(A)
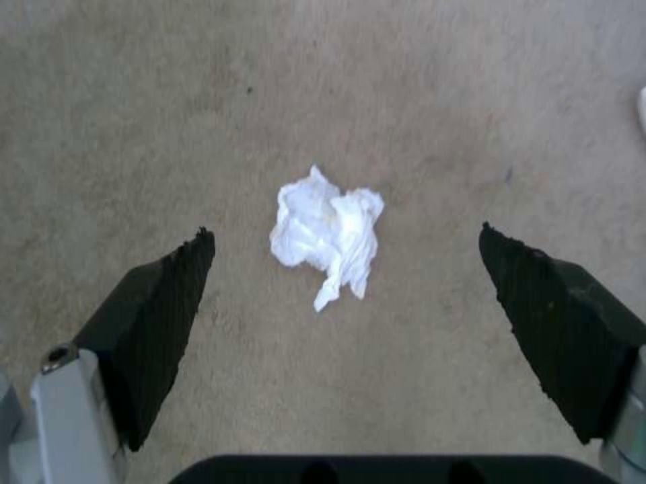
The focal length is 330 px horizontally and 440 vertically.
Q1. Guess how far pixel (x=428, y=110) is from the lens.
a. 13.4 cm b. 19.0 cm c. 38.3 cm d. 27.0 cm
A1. c

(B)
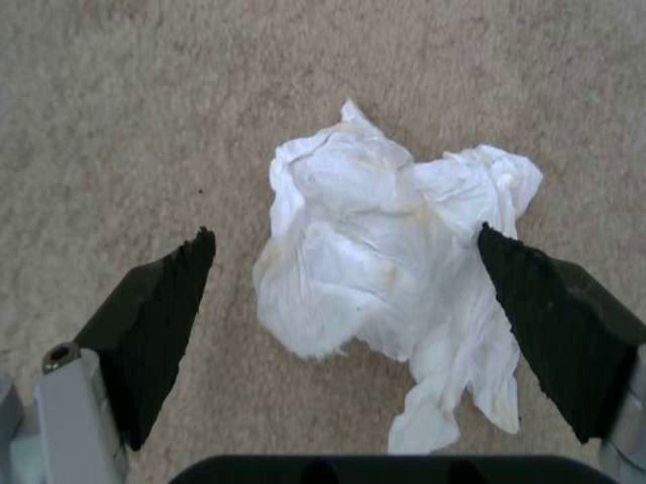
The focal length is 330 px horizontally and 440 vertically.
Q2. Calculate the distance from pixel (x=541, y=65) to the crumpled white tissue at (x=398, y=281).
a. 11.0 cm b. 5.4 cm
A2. a

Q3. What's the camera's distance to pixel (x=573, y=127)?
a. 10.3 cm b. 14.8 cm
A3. b

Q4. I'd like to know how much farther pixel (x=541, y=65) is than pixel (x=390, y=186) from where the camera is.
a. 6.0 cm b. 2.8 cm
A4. b

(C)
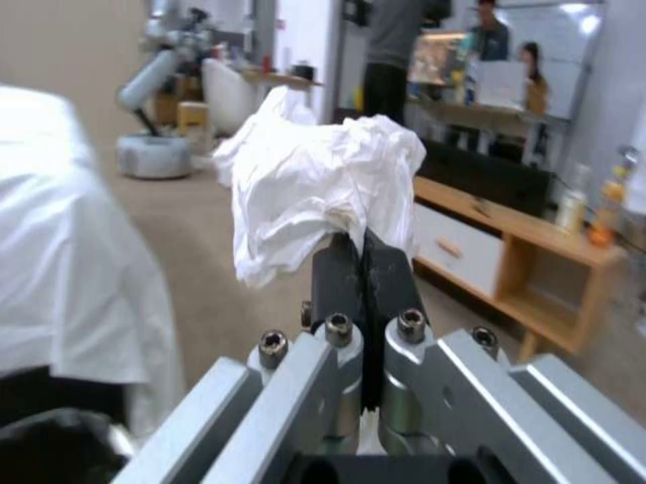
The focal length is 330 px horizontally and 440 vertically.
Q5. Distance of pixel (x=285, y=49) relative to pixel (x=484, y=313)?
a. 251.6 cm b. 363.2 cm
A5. b

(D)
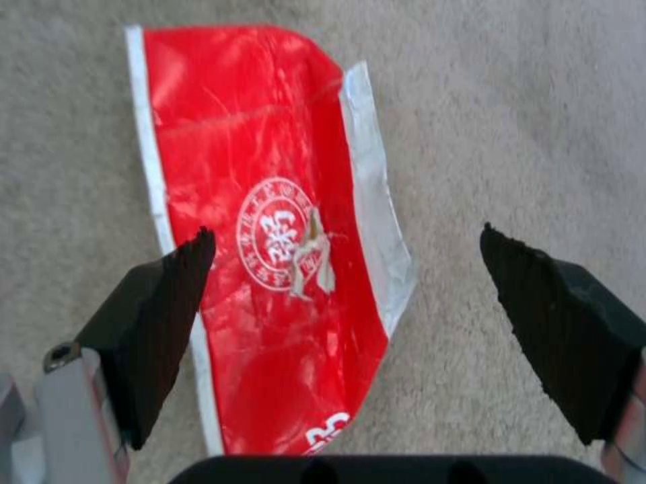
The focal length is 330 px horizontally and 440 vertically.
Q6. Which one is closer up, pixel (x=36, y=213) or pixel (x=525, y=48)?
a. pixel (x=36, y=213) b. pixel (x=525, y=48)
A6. a

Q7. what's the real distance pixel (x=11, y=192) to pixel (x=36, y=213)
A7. 0.9 cm

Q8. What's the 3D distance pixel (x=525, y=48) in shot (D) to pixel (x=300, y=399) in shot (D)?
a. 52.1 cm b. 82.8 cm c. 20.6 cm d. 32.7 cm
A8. d

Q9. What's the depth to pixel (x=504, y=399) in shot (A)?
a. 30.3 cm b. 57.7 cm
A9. a

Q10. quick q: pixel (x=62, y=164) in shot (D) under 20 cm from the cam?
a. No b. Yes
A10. b

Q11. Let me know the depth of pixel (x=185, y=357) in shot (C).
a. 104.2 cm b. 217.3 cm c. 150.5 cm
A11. a

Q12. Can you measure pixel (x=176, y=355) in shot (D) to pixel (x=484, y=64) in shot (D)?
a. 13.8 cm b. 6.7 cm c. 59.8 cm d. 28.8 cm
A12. d

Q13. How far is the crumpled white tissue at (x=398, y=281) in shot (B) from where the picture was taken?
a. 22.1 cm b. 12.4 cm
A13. b

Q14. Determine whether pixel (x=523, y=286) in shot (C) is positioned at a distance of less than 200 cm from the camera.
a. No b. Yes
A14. b

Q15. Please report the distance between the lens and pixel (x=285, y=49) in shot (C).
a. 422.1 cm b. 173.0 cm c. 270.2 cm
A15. a

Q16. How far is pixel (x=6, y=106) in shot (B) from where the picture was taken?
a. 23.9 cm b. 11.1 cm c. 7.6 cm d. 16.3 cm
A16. d

